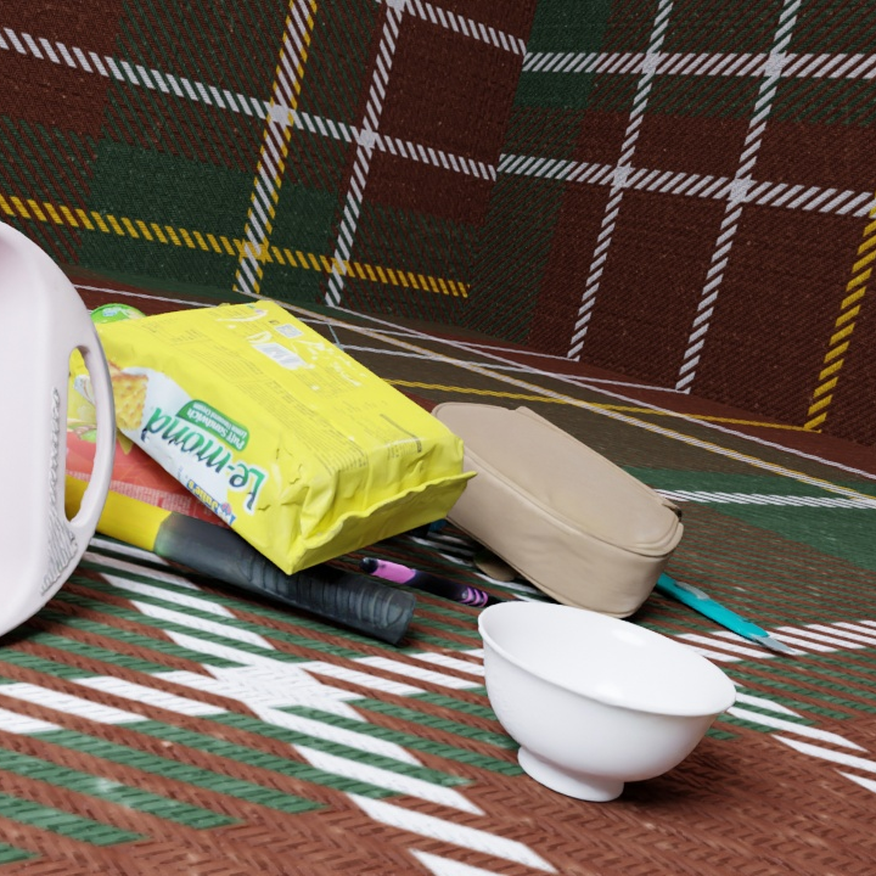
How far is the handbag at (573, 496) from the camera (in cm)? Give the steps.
Edges: (432, 412), (664, 568)
Actual size parallel to the image plane ~ 20.9 cm
Size in the image = sqrt((664 - 432)**2 + (568 - 412)**2) = 280 px
Focal length ~ 1120 px
Depth = focal length * actual size / size in the image = 1120 * 20.9 / 280 = 83.6 cm
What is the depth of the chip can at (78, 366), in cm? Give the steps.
Edges: (127, 304), (70, 429)
Actual size parallel to the image plane ~ 10.8 cm
Size in the image = sqrt((127 - 70)**2 + (429 - 304)**2) = 137 px
Depth = focal length * actual size / size in the image = 1120 * 10.8 / 137 = 88.3 cm
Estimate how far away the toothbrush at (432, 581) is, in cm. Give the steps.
Edges: (360, 561), (498, 603)
Actual size parallel to the image plane ~ 8.8 cm
Size in the image = sqrt((498 - 360)**2 + (603 - 561)**2) = 144 px
Depth = focal length * actual size / size in the image = 1120 * 8.8 / 144 = 68.4 cm
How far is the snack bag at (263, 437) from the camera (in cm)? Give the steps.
Edges: (137, 317), (402, 532)
Actual size parallel to the image plane ~ 21.4 cm
Size in the image = sqrt((402 - 137)**2 + (532 - 317)**2) = 341 px
Depth = focal length * actual size / size in the image = 1120 * 21.4 / 341 = 70.3 cm
